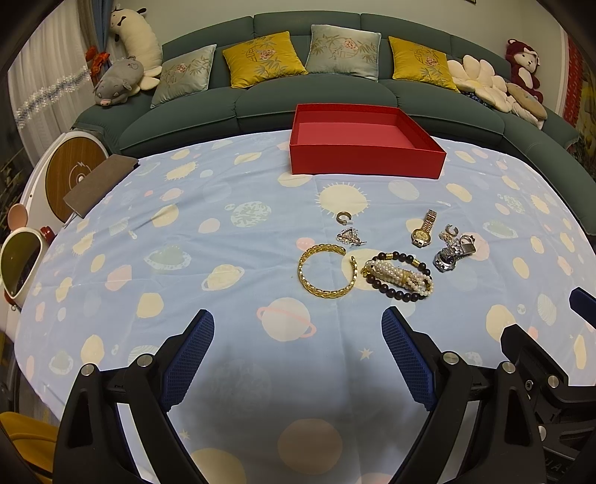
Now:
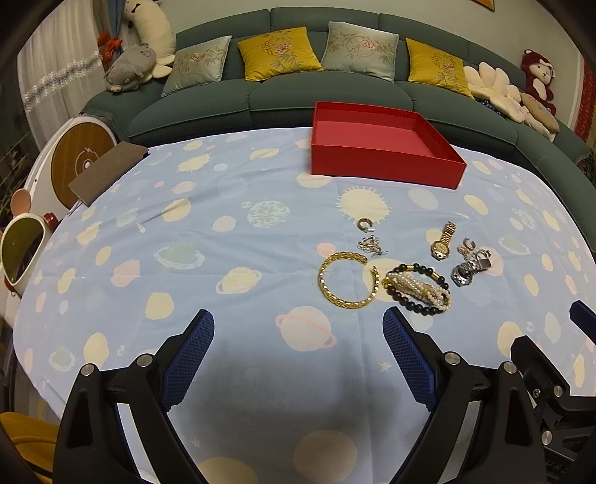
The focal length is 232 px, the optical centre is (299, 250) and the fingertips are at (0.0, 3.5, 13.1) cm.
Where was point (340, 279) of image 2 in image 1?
[319, 271]
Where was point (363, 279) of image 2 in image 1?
[342, 270]
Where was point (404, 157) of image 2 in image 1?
[383, 151]
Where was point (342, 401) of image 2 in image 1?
[324, 389]
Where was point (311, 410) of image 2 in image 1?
[293, 399]
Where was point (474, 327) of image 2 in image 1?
[460, 311]
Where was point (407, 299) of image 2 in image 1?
[386, 286]
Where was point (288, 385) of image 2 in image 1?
[270, 374]
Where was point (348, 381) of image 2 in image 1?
[330, 369]
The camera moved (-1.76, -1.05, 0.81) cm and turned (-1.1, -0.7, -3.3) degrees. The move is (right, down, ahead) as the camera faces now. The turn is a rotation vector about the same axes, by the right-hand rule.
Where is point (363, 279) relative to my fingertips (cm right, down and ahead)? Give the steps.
In image 1: (342, 270)
Lens distortion: too large to triangulate
Depth ≈ 21.2 cm
Right of the camera ≈ 6.0 cm
Down from the camera ≈ 2.8 cm
Offset = (right, down, depth) − fingertips = (6.0, 2.8, 21.2) − (0.0, 3.5, 13.1) = (6.0, -0.7, 8.1) cm
Between the fingers? no
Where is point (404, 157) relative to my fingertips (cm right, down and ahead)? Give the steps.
In image 1: (383, 151)
Lens distortion: too large to triangulate
Depth ≈ 27.7 cm
Right of the camera ≈ 14.5 cm
Down from the camera ≈ -12.8 cm
Offset = (right, down, depth) − fingertips = (14.5, -12.8, 27.7) − (0.0, 3.5, 13.1) = (14.5, -16.3, 14.6) cm
Between the fingers? no
